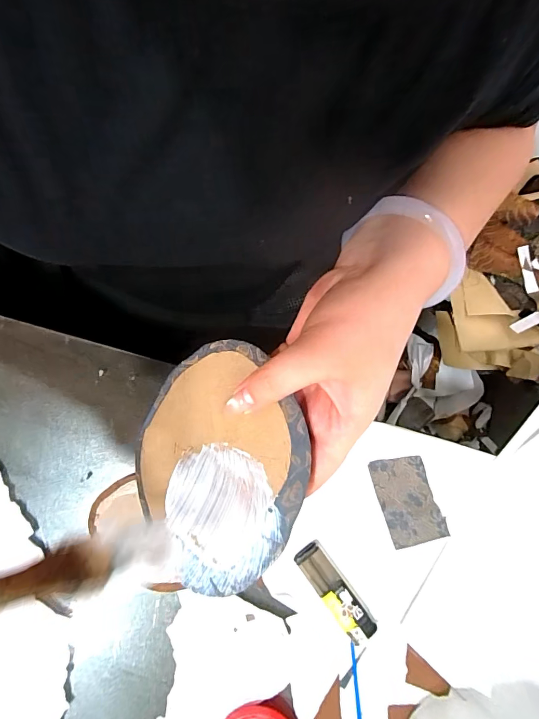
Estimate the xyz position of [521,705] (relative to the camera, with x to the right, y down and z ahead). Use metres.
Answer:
(0.192, 0.264, 0.297)

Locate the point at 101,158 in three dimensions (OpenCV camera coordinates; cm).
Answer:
(-8.5, -10.1, 19.6)

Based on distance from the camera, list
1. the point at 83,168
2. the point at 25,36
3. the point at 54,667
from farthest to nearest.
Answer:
the point at 54,667
the point at 83,168
the point at 25,36

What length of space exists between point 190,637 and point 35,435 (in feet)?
0.695

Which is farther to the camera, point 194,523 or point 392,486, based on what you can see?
point 392,486

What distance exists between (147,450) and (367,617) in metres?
0.236

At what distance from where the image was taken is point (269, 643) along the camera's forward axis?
312 millimetres

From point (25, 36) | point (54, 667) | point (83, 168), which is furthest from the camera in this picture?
point (54, 667)

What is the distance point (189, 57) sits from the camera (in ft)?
0.546

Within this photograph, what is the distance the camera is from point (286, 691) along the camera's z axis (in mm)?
308

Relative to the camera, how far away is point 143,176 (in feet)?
0.682

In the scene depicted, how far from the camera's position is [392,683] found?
309 millimetres

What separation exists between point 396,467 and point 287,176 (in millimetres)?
249

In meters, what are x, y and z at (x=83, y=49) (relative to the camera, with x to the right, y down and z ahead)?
(-0.076, -0.127, 0.160)

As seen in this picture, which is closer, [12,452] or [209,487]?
[209,487]

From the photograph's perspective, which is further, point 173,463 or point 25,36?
point 173,463

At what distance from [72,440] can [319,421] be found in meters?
0.233

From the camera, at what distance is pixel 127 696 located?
1.009 ft

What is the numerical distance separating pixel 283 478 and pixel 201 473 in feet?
0.143

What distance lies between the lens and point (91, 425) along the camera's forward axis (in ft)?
1.114

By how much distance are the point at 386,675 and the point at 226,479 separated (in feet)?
0.796

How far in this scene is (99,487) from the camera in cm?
33.1

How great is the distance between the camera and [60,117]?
17.8 centimetres
